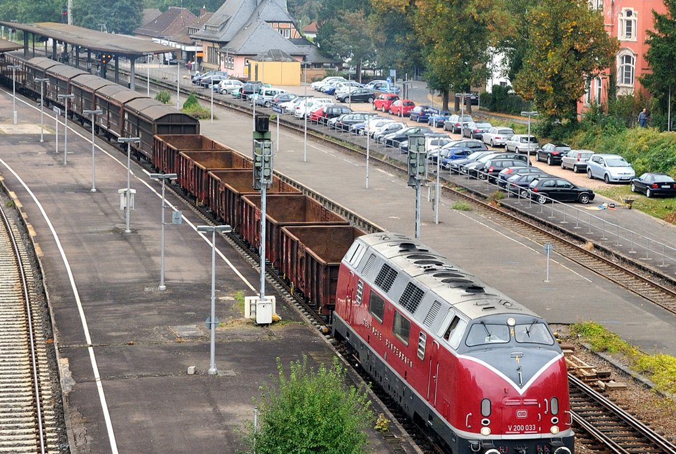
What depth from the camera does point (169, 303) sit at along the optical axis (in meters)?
36.5

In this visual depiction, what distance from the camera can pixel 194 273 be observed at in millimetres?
40821

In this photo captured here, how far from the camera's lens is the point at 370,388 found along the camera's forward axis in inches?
1118

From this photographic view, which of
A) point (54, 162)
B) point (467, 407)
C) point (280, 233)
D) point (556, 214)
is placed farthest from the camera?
point (54, 162)

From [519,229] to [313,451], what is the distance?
29.3 meters

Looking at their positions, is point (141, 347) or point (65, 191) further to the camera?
point (65, 191)

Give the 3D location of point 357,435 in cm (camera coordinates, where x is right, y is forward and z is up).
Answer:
(40, 2323, -427)

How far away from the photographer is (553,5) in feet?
231

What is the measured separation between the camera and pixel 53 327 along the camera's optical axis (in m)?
33.2

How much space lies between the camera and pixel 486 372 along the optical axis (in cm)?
2167

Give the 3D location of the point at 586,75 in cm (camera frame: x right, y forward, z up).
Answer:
(1726, 7885, 1053)

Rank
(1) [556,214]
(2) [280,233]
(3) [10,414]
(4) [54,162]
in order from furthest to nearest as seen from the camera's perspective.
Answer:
1. (4) [54,162]
2. (1) [556,214]
3. (2) [280,233]
4. (3) [10,414]

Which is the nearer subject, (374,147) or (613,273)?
(613,273)

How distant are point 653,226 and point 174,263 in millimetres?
23067

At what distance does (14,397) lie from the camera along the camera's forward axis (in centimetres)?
2812

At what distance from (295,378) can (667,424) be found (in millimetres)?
9579

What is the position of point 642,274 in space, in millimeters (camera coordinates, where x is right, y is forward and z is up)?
(11469, 42986, -1799)

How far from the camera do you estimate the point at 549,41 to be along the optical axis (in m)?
71.2

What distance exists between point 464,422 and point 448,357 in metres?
1.41

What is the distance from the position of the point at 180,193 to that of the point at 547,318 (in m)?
25.8

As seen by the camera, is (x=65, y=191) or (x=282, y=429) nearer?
(x=282, y=429)

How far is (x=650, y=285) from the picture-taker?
135 feet

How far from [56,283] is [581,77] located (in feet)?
141
